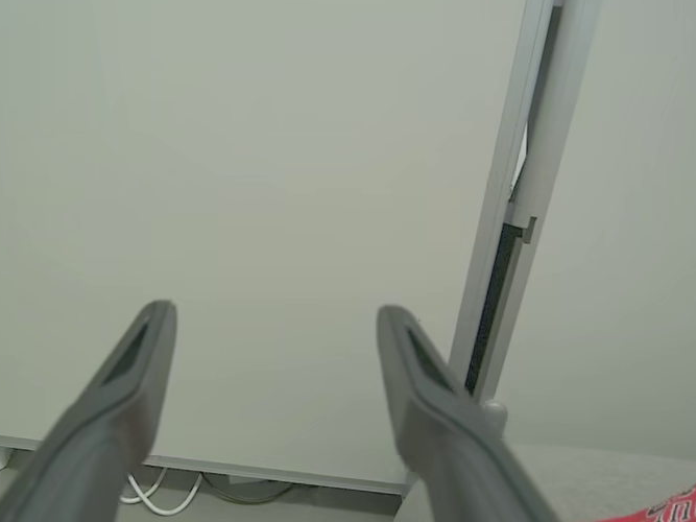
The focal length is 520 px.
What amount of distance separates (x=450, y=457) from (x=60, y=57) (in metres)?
0.673

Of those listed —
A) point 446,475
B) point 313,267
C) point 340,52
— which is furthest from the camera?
point 313,267

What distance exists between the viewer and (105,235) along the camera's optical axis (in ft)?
2.110

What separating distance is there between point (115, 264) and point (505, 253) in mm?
514

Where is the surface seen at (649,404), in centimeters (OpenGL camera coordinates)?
(42.0, -20.2, -75.4)

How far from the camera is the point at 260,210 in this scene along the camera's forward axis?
25.38 inches

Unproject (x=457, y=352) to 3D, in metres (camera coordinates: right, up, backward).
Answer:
(0.146, -0.125, -0.711)

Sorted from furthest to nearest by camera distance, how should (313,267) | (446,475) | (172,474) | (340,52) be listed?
(172,474) > (313,267) > (340,52) > (446,475)

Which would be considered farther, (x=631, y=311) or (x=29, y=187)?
(x=631, y=311)

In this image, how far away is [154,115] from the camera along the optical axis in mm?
604

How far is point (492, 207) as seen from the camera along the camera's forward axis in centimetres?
66.3

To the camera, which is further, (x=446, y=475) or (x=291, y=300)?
(x=291, y=300)

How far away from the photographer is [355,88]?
610 millimetres

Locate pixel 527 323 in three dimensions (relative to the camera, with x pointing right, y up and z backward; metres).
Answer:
(0.235, -0.084, -0.710)

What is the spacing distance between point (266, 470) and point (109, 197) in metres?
0.465

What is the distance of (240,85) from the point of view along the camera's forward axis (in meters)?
0.600

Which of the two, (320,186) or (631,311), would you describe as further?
(631,311)

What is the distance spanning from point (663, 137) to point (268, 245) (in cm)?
48.1

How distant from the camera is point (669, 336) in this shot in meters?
0.721

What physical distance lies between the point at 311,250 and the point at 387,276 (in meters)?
0.105

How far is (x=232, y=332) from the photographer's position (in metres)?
0.692

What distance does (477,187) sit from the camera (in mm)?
652

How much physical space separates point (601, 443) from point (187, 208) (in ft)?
2.215
